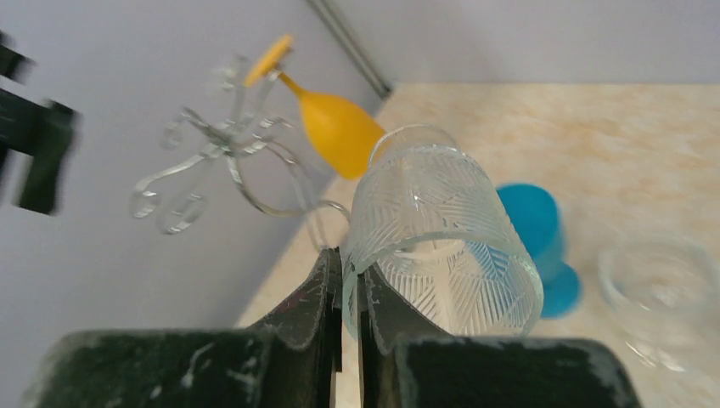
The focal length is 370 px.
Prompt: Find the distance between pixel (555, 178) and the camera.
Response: About 19.9 inches from the camera.

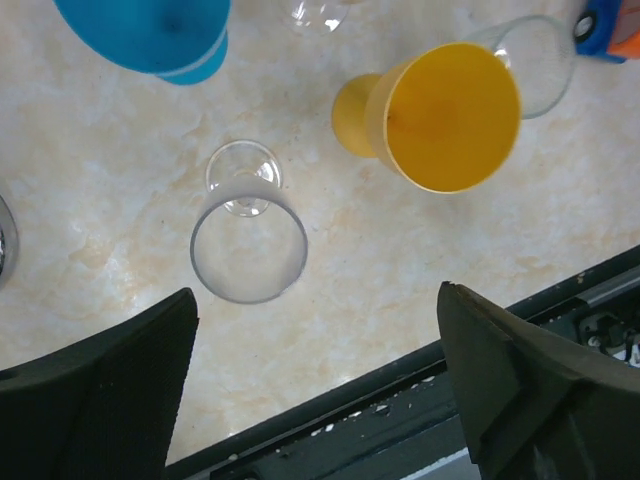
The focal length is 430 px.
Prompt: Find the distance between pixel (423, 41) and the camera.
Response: About 15.2 inches from the camera.

